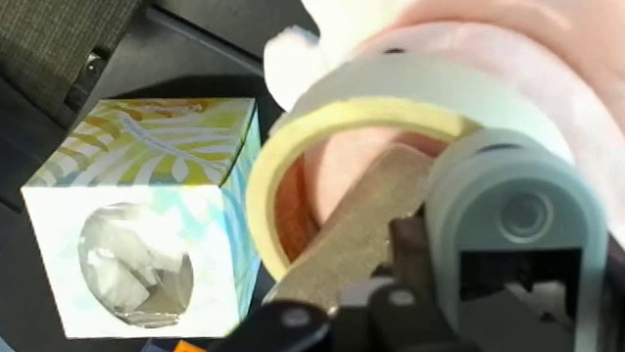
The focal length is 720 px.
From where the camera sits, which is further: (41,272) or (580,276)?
(41,272)

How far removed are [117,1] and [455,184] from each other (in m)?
1.197

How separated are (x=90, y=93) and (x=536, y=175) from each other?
0.436 meters

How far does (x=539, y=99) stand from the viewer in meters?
0.199

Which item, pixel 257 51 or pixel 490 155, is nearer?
pixel 490 155

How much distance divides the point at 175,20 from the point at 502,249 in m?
0.389

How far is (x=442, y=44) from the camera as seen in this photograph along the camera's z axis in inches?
8.26

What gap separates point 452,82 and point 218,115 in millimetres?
321

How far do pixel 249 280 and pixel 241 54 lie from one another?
0.155m

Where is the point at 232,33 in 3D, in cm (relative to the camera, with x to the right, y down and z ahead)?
(-5.3, -9.6, 49.7)

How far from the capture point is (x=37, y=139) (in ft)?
4.149

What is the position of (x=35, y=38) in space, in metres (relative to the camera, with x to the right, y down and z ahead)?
(-0.477, -0.237, 1.303)

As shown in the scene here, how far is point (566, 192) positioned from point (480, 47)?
0.074 meters

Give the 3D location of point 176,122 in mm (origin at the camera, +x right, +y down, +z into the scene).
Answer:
(-89, -35, 486)

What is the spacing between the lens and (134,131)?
472 mm

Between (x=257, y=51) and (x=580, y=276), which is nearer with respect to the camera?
(x=580, y=276)

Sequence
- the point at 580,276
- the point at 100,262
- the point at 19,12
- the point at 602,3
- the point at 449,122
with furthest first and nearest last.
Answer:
the point at 19,12, the point at 100,262, the point at 602,3, the point at 449,122, the point at 580,276

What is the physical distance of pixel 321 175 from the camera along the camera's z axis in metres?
0.224

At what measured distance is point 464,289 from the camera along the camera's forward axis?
0.503 feet

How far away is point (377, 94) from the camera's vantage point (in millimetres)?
189

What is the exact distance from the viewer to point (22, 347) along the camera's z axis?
66.1 centimetres

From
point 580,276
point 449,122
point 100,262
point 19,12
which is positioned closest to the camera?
point 580,276

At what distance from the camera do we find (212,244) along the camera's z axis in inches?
16.76
